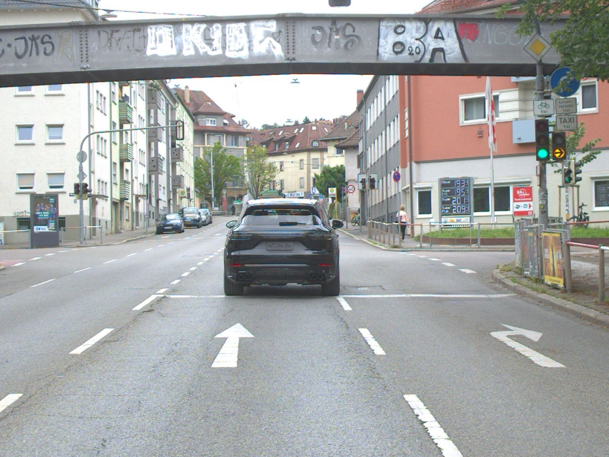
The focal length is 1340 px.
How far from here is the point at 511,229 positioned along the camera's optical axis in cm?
5105

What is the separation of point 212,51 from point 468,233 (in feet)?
71.9

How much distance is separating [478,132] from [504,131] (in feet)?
25.1

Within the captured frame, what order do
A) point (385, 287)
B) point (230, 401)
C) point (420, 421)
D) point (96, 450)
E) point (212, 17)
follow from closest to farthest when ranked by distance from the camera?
point (96, 450), point (420, 421), point (230, 401), point (385, 287), point (212, 17)

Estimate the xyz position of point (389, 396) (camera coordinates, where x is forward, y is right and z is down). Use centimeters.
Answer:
(1095, 69, 135)

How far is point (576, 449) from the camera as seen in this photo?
8.68 metres

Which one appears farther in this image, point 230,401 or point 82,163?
point 82,163

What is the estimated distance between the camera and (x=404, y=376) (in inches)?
479

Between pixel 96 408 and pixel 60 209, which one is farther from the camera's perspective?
pixel 60 209

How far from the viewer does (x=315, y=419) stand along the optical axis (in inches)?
392

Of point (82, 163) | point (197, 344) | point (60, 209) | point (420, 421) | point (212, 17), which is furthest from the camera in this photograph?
point (82, 163)

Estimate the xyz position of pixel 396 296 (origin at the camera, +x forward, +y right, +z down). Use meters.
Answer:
(23.01, 1.59, 1.15)

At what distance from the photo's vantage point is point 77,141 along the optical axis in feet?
239

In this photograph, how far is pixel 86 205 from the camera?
7286 centimetres

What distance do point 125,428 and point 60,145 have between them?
213ft

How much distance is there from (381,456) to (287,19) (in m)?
25.0

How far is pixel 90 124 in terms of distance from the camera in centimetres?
7285

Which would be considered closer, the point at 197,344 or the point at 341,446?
the point at 341,446

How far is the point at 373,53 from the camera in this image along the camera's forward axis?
32.5 meters

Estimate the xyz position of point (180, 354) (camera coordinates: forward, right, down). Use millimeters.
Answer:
(14145, -1307, 1318)

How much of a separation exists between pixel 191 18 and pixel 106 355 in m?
19.6

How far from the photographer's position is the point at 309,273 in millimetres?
21631

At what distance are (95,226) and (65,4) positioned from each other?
1277cm
